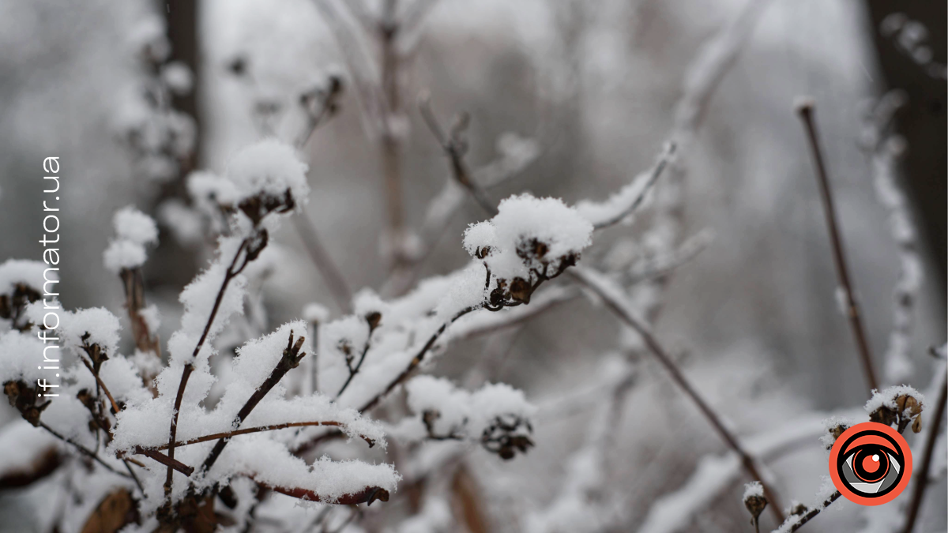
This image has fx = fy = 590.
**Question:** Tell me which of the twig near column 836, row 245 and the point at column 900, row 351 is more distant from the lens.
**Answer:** The point at column 900, row 351 lies farther out.

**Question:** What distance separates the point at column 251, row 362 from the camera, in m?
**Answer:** Depth: 0.168 m.

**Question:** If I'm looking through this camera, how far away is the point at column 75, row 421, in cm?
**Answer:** Roughly 20.3 cm.

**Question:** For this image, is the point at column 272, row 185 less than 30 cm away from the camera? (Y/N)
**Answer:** Y

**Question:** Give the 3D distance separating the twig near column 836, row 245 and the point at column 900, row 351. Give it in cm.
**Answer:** Approximately 10.5 cm.

